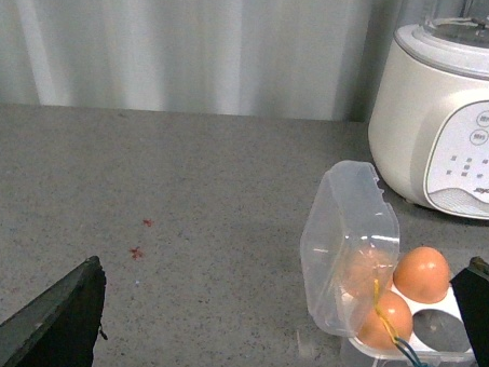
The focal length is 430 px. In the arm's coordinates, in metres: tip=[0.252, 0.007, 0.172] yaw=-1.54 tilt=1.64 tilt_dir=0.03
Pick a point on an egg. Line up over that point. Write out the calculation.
Egg: pixel (422, 272)
Where the gripper would land: below the picture
Gap right in the picture ≈ 0.136 m
Gap up in the picture ≈ 0.184 m
Picture right, in the arm's axes = (cos(yaw), sin(yaw)) = (cos(-1.54), sin(-1.54)) = (0.031, -1.000)
Picture up, in the arm's axes = (-sin(yaw), cos(yaw)) = (1.000, 0.031)
Move = gap right × picture right + gap up × picture up = 0.136 × (0.031, -1.000) + 0.184 × (1.000, 0.031) = (0.188, -0.130) m
New position = tip + move = (0.252, 0.007) + (0.188, -0.130) = (0.440, -0.123) m
Distance to move = √(0.188² + (-0.130)²) = 0.229 m
Lined up before moving (within 0.02 m)? 0.229 ≥ 0.02, so no
